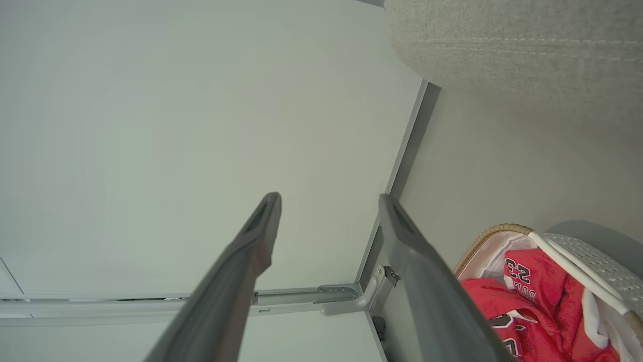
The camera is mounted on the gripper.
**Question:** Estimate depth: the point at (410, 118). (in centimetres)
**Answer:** About 72.6 cm

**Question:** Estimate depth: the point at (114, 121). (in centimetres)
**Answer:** About 57.1 cm

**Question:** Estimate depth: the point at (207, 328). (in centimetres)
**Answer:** About 5.9 cm

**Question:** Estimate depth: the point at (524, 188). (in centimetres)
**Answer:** About 47.9 cm

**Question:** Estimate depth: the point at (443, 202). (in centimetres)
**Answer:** About 69.9 cm

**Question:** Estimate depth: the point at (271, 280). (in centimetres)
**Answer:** About 99.2 cm

